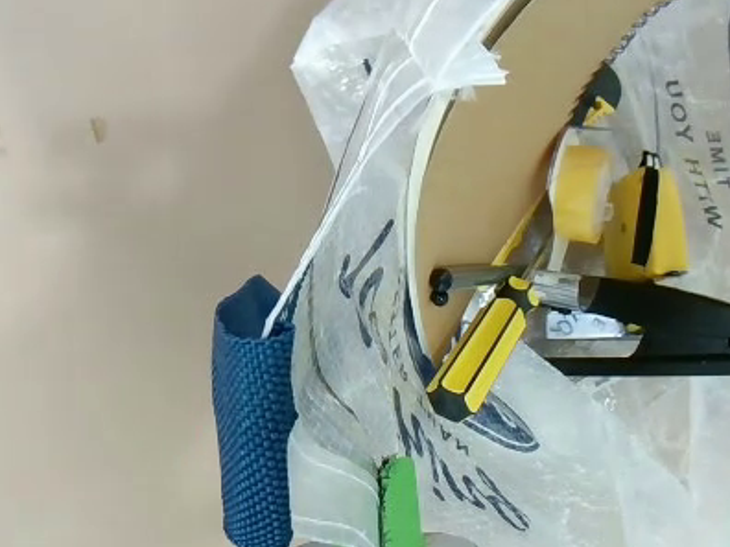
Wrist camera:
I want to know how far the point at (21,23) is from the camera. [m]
0.303 m
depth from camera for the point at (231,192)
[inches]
13.0 in
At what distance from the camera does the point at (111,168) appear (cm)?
32.0 cm
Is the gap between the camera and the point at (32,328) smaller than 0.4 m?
yes
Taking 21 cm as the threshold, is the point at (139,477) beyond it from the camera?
yes
